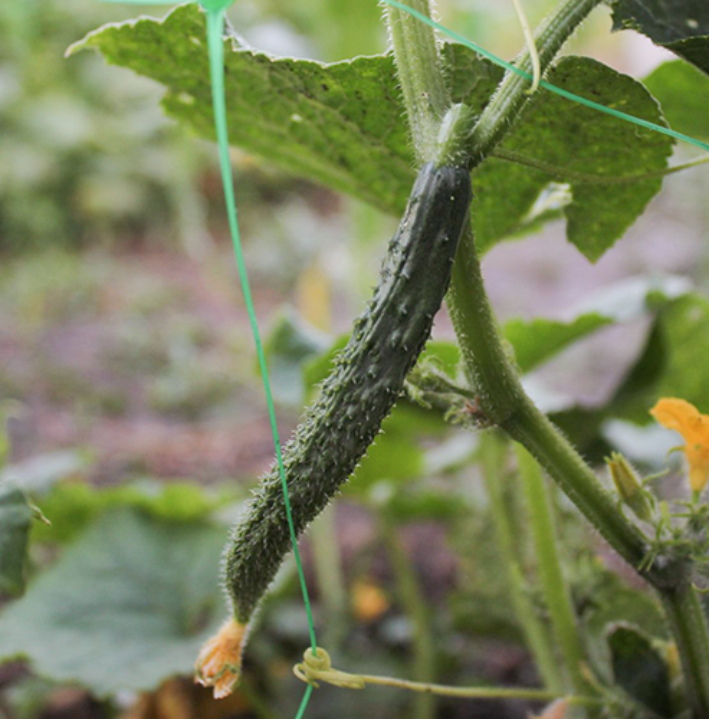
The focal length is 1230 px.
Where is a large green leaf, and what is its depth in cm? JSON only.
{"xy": [373, 127], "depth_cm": 34.1}
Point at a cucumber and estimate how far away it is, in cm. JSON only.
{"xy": [354, 383], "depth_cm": 26.5}
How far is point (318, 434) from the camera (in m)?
0.27
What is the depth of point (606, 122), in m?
0.31
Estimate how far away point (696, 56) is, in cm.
28.8
